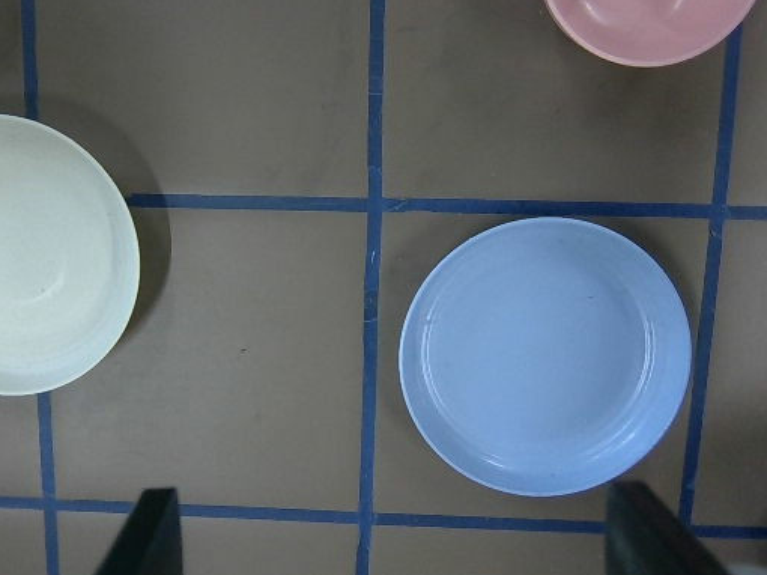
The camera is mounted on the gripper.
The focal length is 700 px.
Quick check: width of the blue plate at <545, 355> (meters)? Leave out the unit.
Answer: 0.200
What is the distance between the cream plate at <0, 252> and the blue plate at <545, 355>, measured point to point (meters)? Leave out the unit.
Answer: 0.401
